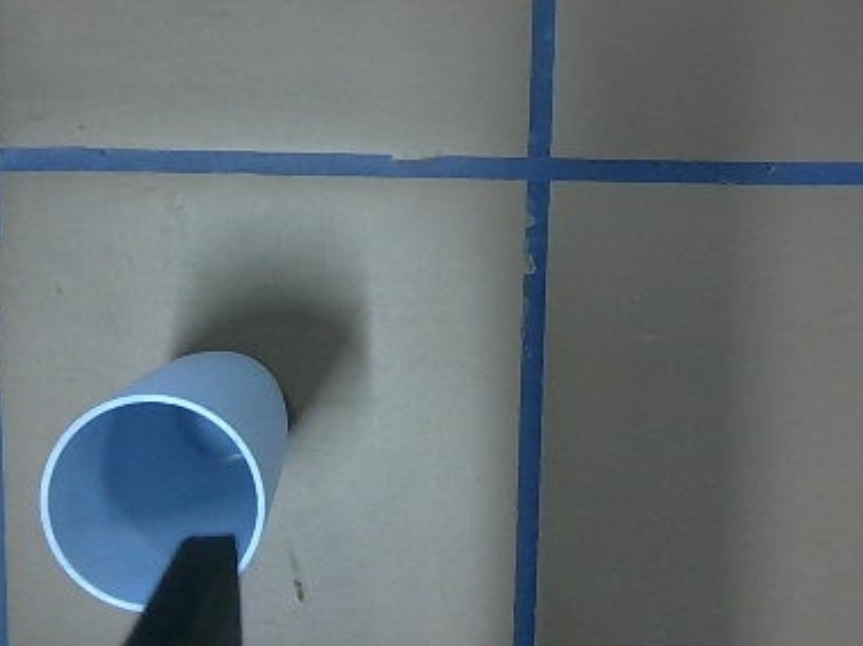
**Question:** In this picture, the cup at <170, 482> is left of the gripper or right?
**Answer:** left

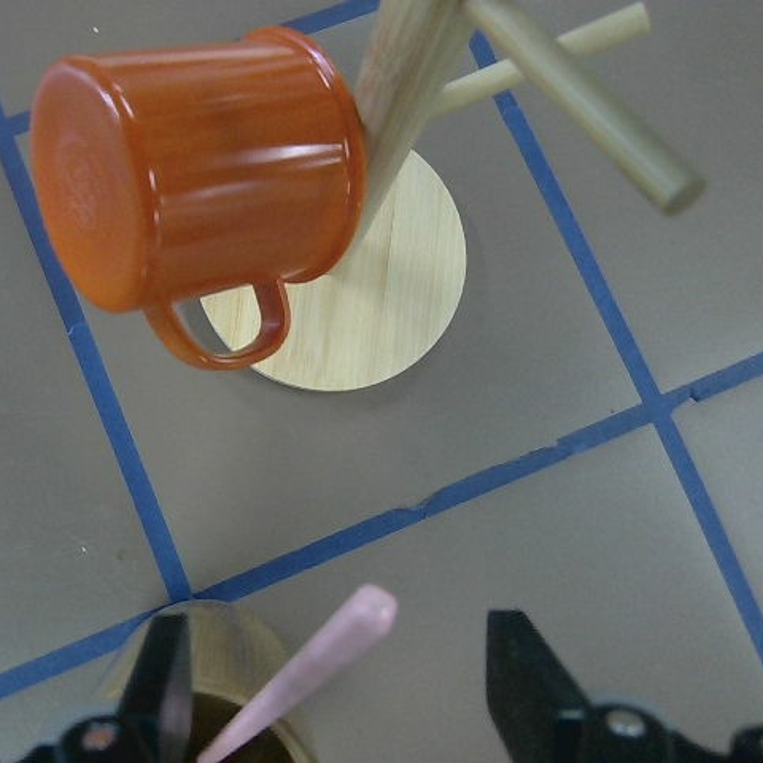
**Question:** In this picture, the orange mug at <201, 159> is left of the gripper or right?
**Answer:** left

